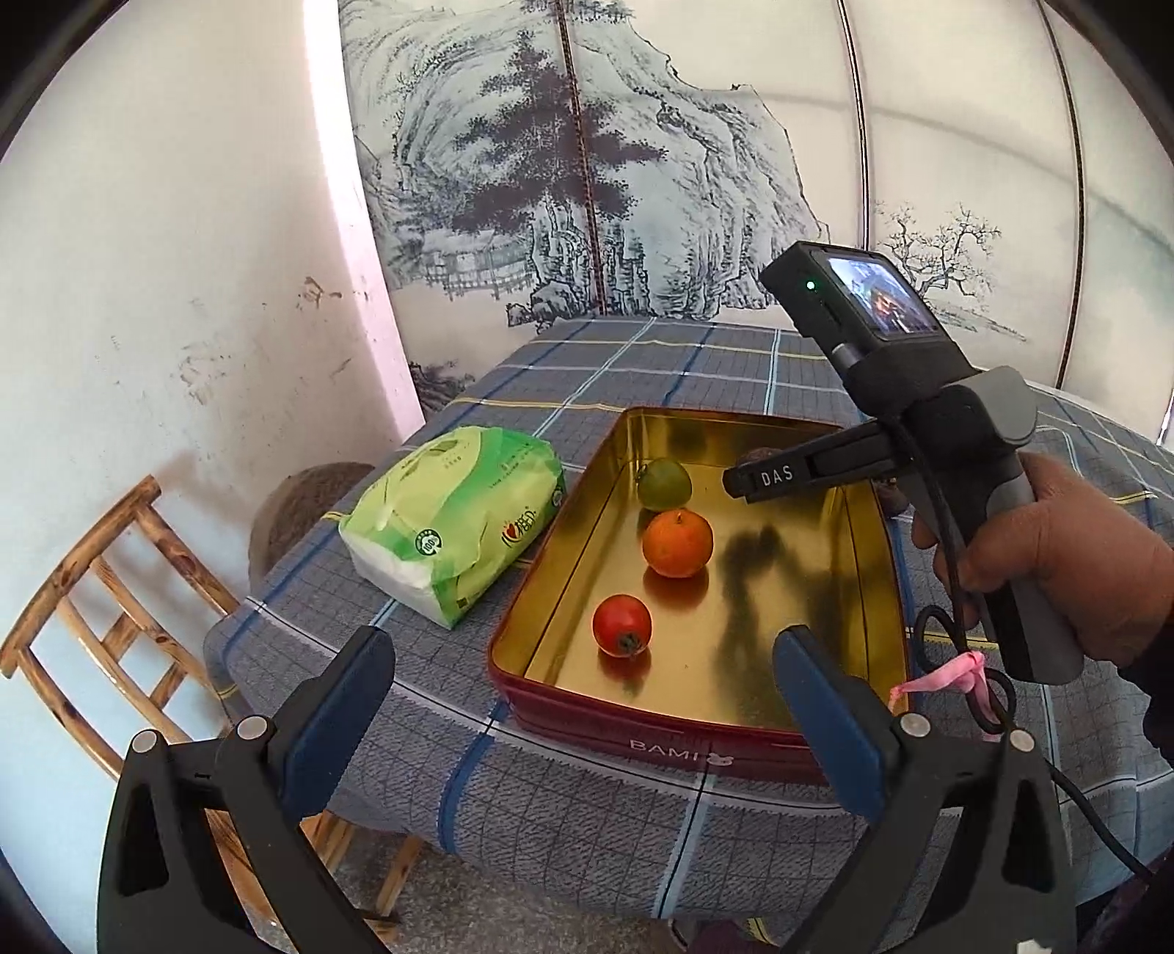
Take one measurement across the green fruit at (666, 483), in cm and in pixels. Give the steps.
Actual size ≈ 3.7 cm
Opposite edges: (637, 490), (689, 478)
Size in the image = sqrt((689 - 637)^2 + (490 - 478)^2) = 53 px
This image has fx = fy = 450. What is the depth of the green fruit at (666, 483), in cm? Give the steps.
Depth = focal length * actual size / size in the image = 450 * 3.7 / 53 = 31.4 cm
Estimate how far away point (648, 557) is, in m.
0.255
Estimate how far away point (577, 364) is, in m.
0.570
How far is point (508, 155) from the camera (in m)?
0.645
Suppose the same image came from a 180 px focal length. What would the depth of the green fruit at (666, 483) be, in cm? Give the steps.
Depth = focal length * actual size / size in the image = 180 * 3.7 / 53 = 12.6 cm
